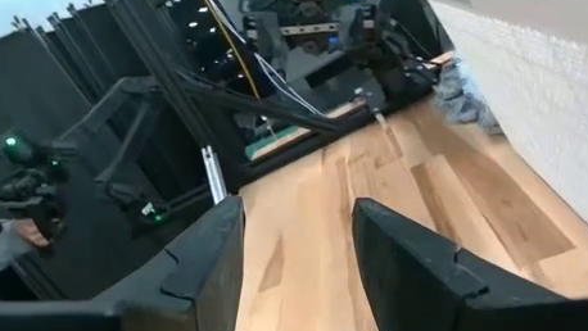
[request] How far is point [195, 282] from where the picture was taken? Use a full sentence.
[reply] Relative to the camera, point [195, 282] sits at a depth of 0.06m.
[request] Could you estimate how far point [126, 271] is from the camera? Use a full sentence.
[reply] The estimated depth of point [126, 271] from the camera is 2.46m.
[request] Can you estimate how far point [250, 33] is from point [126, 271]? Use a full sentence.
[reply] Going straight from point [126, 271] to point [250, 33] covers 2.26m.
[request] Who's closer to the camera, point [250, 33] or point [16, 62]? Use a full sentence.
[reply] Of the two, point [250, 33] and point [16, 62], the one nearest the camera is point [250, 33].
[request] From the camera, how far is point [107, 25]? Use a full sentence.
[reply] Measured from the camera, point [107, 25] is 2.61m away.
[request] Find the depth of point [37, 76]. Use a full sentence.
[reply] The distance from the camera to point [37, 76] is 2.21m.
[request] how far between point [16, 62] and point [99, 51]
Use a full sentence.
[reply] The direct distance between point [16, 62] and point [99, 51] works out to 0.49m.
